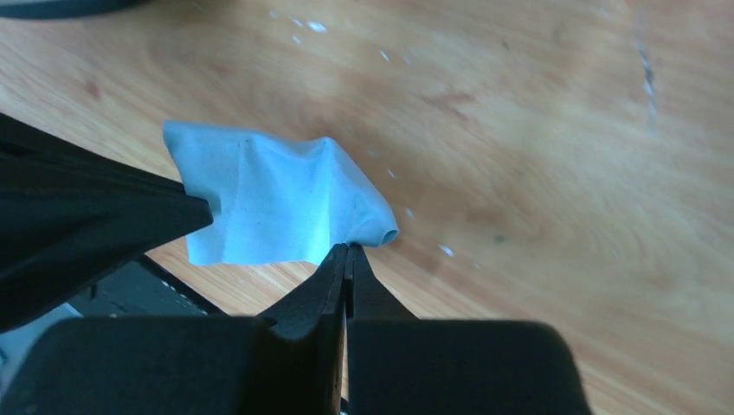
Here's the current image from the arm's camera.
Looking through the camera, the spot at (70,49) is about twenty-seven centimetres away.
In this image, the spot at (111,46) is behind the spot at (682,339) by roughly ten centimetres.
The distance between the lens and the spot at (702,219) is thirteen centimetres.
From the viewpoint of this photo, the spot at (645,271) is fifteen centimetres away.
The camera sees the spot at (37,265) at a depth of twelve centimetres.
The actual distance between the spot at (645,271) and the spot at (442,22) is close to thirteen centimetres.
